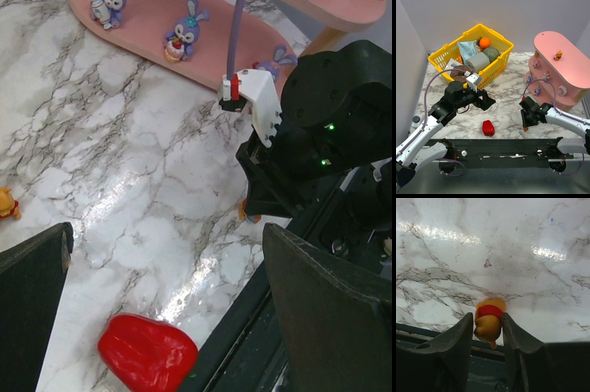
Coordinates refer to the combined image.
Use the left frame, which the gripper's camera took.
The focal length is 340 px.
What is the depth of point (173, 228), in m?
0.430
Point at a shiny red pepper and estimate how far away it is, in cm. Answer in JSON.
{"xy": [147, 355], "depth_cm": 31.3}
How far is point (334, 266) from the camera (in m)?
0.094
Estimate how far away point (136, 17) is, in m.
0.491
